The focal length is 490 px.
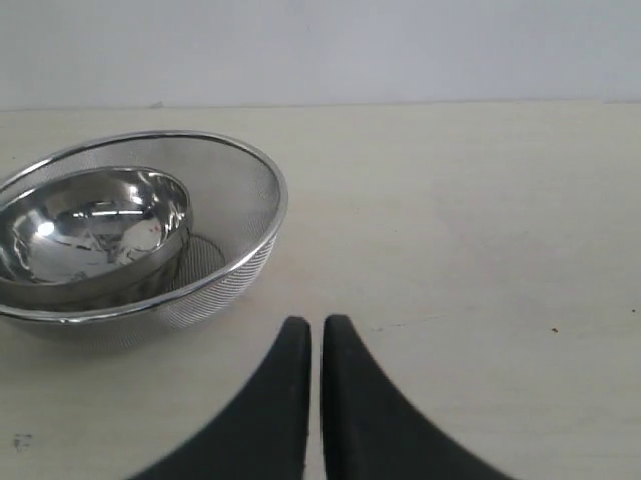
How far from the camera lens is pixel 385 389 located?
8.4 cm

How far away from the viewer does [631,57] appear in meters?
0.654

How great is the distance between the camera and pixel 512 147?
0.572 m

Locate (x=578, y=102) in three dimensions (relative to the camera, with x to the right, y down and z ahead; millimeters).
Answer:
(354, -158, 679)

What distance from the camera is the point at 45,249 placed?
14.43 inches

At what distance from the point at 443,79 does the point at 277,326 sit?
0.454m

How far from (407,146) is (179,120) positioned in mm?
295

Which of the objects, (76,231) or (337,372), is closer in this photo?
(337,372)

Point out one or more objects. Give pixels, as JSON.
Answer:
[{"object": "mesh strainer bowl", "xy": [241, 199]}]

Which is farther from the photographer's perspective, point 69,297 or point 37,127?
point 37,127

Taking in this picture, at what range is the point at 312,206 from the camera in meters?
0.480

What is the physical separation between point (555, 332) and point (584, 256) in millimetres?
99

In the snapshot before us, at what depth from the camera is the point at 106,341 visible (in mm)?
296

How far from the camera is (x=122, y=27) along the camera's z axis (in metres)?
0.611

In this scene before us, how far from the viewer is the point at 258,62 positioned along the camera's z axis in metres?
0.644

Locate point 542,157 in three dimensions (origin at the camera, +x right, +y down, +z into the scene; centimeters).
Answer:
(24.9, -6.8, 55.4)

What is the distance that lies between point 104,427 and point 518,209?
0.385 metres

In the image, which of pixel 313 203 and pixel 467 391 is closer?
pixel 467 391
